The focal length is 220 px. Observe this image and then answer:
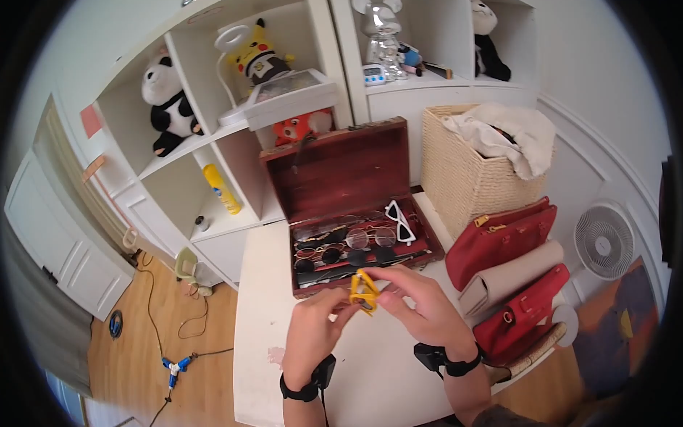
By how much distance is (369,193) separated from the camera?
0.65m

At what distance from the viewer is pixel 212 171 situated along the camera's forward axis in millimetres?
654

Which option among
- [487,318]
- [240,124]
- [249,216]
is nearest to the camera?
[487,318]

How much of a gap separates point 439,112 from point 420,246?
383mm

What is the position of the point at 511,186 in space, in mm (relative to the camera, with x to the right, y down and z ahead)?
(387, -60, 394)

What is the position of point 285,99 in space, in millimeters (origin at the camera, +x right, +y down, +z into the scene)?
(-113, -230, 394)

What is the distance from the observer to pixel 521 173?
340 millimetres

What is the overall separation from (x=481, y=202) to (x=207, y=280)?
157.8 centimetres

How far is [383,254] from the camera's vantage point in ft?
1.75

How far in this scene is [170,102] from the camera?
17.21 inches

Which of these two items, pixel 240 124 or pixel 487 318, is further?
pixel 240 124

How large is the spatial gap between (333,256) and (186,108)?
1.885ft

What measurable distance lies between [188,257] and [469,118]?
1668 mm

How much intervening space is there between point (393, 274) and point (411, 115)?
683 mm

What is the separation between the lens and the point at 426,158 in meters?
0.62

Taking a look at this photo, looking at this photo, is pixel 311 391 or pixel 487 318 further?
pixel 487 318

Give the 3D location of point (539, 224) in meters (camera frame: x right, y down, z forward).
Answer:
(0.446, 0.026, 0.350)

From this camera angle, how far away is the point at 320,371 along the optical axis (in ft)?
0.90

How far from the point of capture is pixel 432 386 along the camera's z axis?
316mm

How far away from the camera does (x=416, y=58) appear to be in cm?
56.1

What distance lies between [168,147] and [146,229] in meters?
0.94

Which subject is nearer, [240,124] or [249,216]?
[240,124]

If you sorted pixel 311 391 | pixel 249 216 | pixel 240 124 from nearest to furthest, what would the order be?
pixel 311 391 < pixel 240 124 < pixel 249 216
